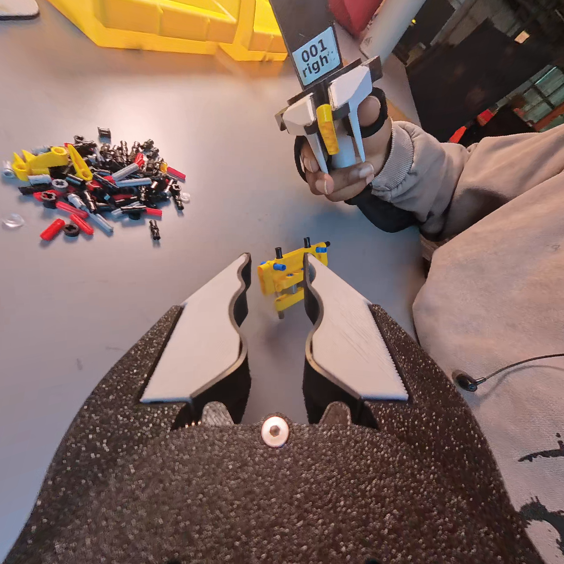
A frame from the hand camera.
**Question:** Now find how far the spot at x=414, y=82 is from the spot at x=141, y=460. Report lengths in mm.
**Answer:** 1566 mm

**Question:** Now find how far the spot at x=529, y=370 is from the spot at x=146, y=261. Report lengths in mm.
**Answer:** 291 mm

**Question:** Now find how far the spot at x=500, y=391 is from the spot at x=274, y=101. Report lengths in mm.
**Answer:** 476 mm

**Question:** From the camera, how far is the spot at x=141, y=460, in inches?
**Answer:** 1.9 in

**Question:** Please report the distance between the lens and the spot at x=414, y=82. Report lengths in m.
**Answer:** 1.100 m

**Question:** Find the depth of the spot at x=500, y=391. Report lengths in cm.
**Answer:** 18.3 cm

